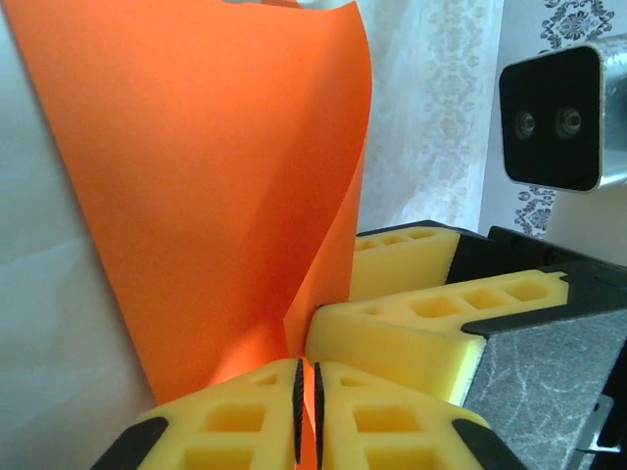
(1) How much must you move, and which ways, to put your fingers on the paper seen at (216, 196)?
Solution: left: 0.9 inches, up: 1.6 inches, forward: 0.7 inches
